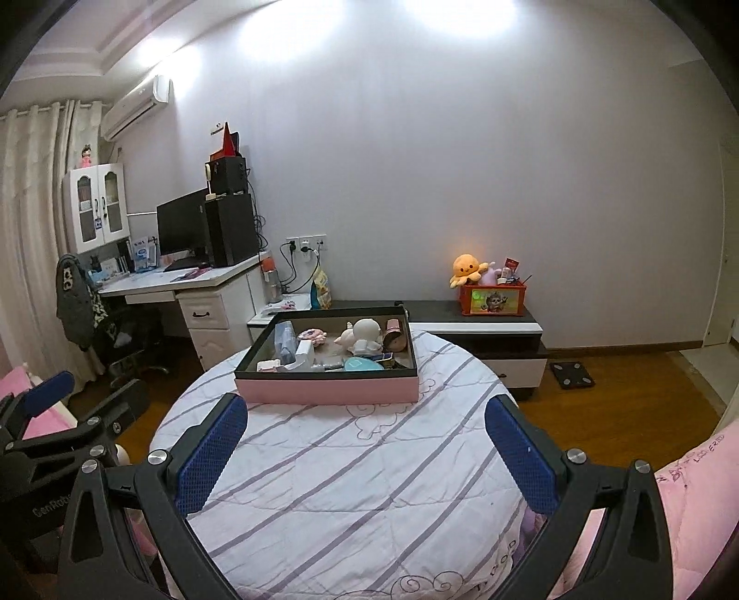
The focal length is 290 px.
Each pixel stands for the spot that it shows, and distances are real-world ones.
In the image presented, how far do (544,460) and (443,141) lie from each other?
1534mm

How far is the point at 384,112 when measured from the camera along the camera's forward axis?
120.7 cm

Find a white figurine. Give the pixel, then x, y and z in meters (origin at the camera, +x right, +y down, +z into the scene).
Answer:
(364,334), at (0.001, 0.031, 0.494)

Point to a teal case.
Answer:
[362,364]

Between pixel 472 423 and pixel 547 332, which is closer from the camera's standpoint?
pixel 472 423

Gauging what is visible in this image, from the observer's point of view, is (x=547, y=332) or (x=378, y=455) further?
(x=547, y=332)

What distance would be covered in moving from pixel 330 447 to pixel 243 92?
75.72 inches

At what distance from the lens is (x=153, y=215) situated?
1.699 metres

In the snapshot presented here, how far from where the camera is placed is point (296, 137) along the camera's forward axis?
1.331 m

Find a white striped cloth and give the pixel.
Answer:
(351, 471)

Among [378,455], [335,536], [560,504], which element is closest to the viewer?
[560,504]

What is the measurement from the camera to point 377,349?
0.482 metres

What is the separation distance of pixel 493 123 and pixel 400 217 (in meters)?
0.758

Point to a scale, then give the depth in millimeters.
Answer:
(570, 374), 1370 millimeters

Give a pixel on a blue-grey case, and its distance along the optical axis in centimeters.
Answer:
[285,339], 48.1 centimeters

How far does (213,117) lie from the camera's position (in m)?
1.319

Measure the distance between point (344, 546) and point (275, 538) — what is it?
0.071 metres

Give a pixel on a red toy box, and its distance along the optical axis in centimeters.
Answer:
(492, 298), 130.1 centimeters

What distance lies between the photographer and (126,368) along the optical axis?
1482 mm

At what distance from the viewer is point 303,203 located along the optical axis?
1488 mm

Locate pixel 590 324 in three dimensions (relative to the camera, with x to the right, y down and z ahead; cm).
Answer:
(148.6, 5.4, 143.5)

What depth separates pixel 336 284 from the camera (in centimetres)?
164.8

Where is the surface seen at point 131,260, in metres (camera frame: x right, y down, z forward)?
(-2.027, -0.488, 1.833)
